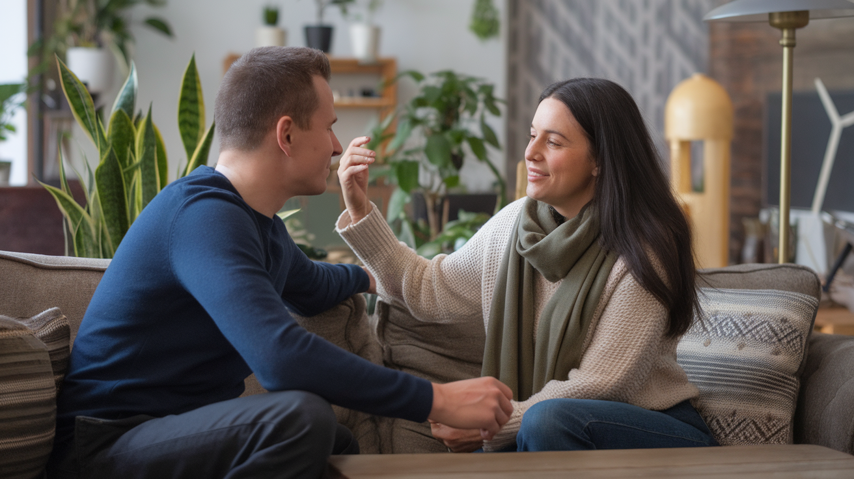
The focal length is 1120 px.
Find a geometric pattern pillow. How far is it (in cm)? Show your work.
Position in the image: (748, 361)
Edge pixels: (739, 443), (755, 289)
Size in pixels = √((755 − 739)² + (443 − 289)²) = 155 px
Physical size ≈ 30.7 cm
Depth = focal length × physical size / size in pixels = 1120 × 30.7 / 155 = 221.8 cm
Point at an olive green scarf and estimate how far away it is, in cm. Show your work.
Position in the image: (560, 309)
Edge pixels: (516, 399), (584, 207)
Size in pixels = √((584 − 516)² + (399 − 207)²) = 204 px
Physical size ≈ 38.6 cm
Depth = focal length × physical size / size in pixels = 1120 × 38.6 / 204 = 211.9 cm
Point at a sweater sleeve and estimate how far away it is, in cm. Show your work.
Position in the image: (268, 323)
Edge pixels: (173, 224), (424, 418)
Size in pixels = √((424 − 173)² + (418 − 224)²) = 317 px
Physical size ≈ 47.7 cm
Depth = focal length × physical size / size in pixels = 1120 × 47.7 / 317 = 168.5 cm
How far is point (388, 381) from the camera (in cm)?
169.2
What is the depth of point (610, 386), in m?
2.01
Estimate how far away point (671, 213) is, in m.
2.09
